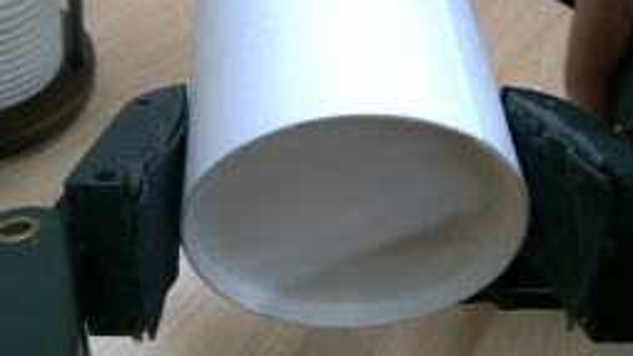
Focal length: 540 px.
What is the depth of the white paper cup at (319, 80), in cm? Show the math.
True size ≈ 5.0 cm
Edge pixels: (193, 80), (492, 80)
Apparent size = 492 − 193 = 299 px
Depth = focal length × true size ÷ apparent size = 540 × 5.0 ÷ 299 = 9.0 cm
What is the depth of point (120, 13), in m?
0.304
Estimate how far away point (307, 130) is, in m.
0.077
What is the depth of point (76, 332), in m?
0.054
